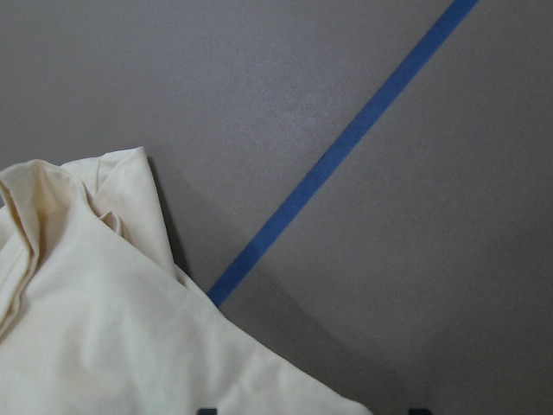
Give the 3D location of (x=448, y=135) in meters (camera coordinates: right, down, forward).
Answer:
(0.078, -0.032, 0.183)

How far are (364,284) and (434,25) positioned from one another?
13.4 centimetres

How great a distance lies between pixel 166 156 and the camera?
9.25 inches

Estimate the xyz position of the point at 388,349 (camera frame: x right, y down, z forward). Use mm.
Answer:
(46, 60, 167)

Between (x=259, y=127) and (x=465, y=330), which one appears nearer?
(x=465, y=330)

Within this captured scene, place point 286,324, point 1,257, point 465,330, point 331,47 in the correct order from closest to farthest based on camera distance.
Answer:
point 465,330 → point 286,324 → point 331,47 → point 1,257

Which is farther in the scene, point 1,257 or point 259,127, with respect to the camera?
point 1,257

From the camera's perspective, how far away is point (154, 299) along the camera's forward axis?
190 mm

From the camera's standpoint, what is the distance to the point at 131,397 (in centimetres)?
18.5

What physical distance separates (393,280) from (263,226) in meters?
0.07

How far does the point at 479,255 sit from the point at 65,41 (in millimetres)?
312

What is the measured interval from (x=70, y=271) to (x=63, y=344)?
0.125 ft

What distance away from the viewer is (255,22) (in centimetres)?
24.1

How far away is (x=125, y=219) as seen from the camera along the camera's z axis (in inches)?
8.59

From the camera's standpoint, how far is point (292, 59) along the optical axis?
224 millimetres

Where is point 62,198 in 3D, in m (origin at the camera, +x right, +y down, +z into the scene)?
(-0.126, -0.005, 0.235)

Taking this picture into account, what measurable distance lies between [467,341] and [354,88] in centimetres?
12.8

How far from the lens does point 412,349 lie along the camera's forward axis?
0.16m

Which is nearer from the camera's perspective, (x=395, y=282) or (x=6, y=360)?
(x=395, y=282)

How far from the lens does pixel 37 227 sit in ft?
0.75

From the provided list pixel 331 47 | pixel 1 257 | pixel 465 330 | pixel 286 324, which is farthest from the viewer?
pixel 1 257

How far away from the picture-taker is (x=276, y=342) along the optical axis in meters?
0.18

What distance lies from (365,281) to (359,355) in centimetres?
3.1
